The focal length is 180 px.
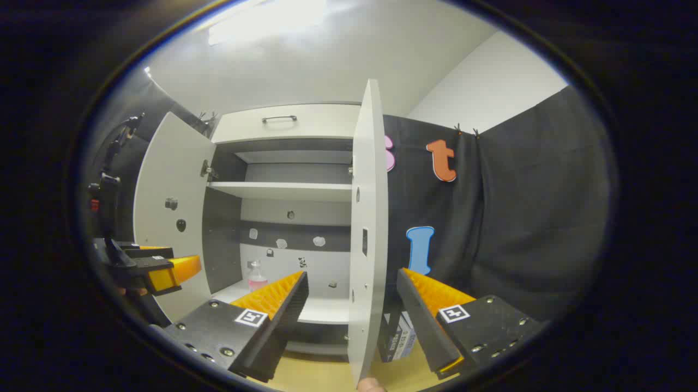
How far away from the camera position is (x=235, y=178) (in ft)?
2.07

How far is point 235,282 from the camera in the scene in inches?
21.83

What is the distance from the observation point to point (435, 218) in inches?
31.48

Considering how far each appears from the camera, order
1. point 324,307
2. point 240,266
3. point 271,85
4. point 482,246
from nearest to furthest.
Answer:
point 324,307 → point 240,266 → point 482,246 → point 271,85

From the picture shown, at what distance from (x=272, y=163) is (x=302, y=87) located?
1380 millimetres

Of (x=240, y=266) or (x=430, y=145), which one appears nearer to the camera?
(x=240, y=266)

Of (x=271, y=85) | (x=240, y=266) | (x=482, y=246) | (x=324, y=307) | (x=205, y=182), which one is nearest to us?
(x=205, y=182)

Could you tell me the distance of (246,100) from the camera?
1489 mm

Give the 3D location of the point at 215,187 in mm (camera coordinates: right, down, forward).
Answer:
(-467, -50, 474)

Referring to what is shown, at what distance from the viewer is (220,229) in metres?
0.53

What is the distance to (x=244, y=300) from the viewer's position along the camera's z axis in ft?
0.27

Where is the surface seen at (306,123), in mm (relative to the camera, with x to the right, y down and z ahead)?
(-137, -269, 483)

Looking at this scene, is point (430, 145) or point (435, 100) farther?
point (435, 100)

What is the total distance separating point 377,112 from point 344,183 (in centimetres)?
53.9

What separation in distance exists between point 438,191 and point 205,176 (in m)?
1.01

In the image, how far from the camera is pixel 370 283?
0.20m

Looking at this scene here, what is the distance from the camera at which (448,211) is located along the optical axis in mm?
807

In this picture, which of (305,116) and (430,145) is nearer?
(305,116)

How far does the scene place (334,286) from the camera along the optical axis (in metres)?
0.68

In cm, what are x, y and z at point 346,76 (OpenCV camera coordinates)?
(-4.2, -138.9, 131.6)

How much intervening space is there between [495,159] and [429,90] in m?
1.28

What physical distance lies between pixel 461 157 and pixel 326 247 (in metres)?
0.93

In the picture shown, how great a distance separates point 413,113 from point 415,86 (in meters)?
0.47
